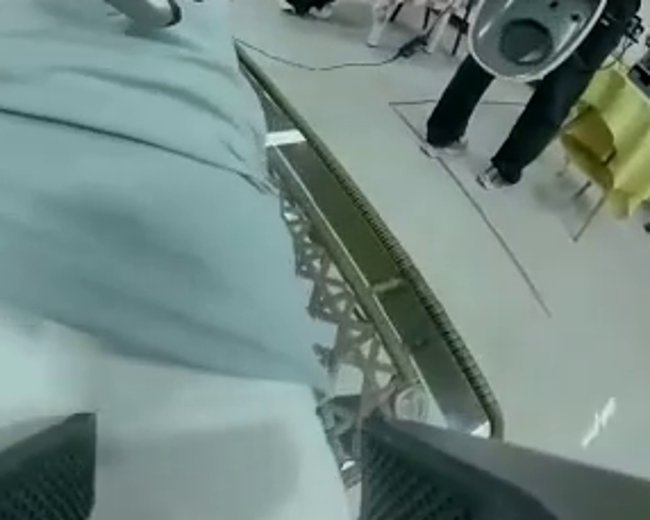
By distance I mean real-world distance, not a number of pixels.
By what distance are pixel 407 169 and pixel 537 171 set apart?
941 millimetres

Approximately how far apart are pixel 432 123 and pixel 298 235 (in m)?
1.542

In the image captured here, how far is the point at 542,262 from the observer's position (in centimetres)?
148.1

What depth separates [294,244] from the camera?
30.8 centimetres

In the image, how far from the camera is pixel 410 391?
0.266 meters

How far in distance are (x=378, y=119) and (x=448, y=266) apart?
820 mm

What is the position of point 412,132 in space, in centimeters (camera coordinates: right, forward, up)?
(44.8, 167.7, 61.6)

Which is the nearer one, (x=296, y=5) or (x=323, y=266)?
(x=323, y=266)

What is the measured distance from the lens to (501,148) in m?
1.603

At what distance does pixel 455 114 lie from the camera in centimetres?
152.7

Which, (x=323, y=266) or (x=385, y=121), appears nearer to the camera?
(x=323, y=266)

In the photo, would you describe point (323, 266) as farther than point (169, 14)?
Yes

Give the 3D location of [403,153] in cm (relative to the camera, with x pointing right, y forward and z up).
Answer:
(36.7, 156.0, 47.7)

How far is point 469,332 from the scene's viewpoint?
3.818 ft

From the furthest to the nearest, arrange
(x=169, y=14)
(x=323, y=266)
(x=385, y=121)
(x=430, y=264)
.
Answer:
(x=385, y=121), (x=430, y=264), (x=323, y=266), (x=169, y=14)

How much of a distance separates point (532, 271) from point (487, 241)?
24.5 cm

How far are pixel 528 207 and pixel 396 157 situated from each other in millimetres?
723

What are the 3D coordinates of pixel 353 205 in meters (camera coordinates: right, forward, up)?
(0.029, 0.344, 0.053)

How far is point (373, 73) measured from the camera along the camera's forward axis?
191.8 centimetres

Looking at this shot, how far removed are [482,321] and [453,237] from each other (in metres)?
0.342

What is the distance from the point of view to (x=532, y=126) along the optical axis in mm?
1432

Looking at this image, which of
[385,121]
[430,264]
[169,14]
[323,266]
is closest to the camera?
[169,14]

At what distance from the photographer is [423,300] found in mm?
308
